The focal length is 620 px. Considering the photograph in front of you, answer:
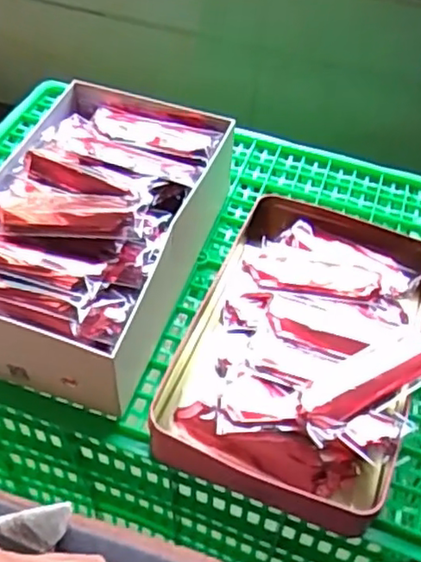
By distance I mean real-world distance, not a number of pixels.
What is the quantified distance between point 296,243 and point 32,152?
0.981 ft

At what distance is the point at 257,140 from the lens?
2.653ft

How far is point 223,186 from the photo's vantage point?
0.755 m

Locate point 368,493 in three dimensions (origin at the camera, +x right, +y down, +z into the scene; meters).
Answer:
(0.135, 0.179, 0.541)

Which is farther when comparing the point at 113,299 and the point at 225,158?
the point at 225,158

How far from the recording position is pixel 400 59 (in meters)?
1.049

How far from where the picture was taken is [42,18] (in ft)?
4.136

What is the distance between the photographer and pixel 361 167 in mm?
787

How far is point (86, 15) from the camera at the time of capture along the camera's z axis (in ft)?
3.964

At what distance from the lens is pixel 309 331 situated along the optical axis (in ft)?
1.957

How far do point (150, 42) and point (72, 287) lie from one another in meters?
0.833

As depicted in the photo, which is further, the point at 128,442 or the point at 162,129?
the point at 162,129

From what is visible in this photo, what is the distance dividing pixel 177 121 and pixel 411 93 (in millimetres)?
614

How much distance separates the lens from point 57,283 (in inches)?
21.92

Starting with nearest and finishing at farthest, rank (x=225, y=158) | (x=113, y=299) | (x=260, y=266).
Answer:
(x=113, y=299) → (x=260, y=266) → (x=225, y=158)

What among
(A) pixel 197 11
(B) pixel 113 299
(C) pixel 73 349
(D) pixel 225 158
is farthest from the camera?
(A) pixel 197 11

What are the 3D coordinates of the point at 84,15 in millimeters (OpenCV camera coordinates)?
(-254, -532, 1211)

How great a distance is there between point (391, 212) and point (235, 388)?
32.3 cm

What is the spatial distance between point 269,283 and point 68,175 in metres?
0.231

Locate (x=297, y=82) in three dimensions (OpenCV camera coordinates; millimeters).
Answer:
(171, -392, 1193)

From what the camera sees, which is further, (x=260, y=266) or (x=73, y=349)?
(x=260, y=266)

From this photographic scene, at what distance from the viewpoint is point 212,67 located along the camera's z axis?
1240mm

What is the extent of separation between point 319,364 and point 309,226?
185 mm
